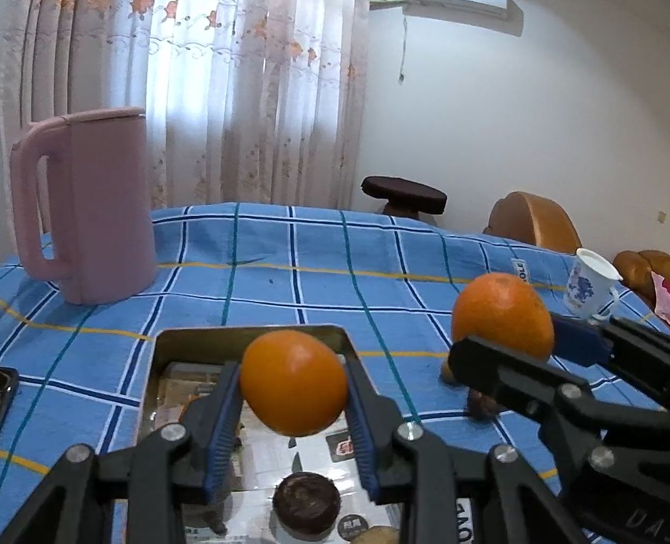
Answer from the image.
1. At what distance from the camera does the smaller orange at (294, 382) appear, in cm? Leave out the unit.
9.5
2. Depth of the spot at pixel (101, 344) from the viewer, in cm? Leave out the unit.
24.2
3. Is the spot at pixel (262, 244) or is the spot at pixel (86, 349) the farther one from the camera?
spot at pixel (262, 244)
